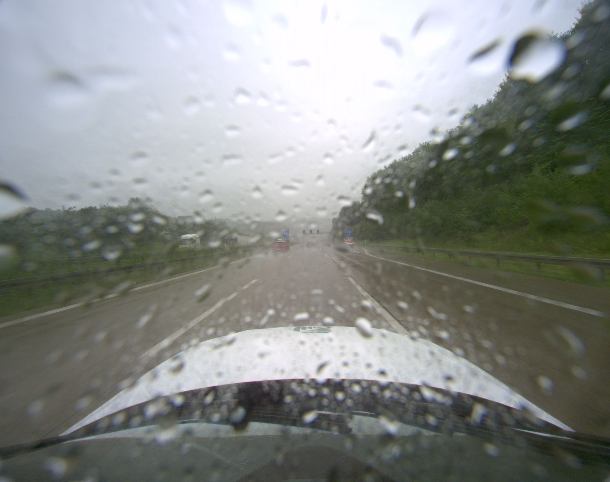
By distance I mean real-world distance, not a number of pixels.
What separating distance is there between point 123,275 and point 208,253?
7.83 meters

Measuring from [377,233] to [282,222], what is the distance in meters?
38.7

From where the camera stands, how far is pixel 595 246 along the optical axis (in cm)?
1163

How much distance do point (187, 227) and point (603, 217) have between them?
62.5 m

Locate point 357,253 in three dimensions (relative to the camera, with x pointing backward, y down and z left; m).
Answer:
(-76.52, 4.56, -16.20)

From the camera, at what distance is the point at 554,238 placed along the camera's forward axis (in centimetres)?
1438

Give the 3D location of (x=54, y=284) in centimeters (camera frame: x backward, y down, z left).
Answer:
(-652, 127, 728)

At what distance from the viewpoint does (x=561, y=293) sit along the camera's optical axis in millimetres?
5900

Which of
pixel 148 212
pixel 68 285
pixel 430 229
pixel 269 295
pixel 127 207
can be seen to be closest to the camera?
pixel 269 295

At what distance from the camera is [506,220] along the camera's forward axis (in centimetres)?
1924

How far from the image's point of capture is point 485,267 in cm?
1104

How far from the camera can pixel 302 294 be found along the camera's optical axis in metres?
6.39

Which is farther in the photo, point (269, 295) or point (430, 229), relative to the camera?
point (430, 229)

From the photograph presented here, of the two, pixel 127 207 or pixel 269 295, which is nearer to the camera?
pixel 269 295

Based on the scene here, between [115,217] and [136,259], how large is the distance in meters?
34.1

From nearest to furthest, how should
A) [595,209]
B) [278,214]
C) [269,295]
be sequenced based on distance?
[269,295] < [595,209] < [278,214]

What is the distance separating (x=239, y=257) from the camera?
21.8 metres

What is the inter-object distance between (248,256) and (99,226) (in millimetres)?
24847

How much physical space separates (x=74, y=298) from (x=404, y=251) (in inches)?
945

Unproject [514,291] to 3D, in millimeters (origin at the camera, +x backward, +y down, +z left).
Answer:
(-6169, 1397, -5558)

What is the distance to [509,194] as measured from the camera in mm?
20801

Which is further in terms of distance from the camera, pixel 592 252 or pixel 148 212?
pixel 148 212

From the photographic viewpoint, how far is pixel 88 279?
7.56 meters
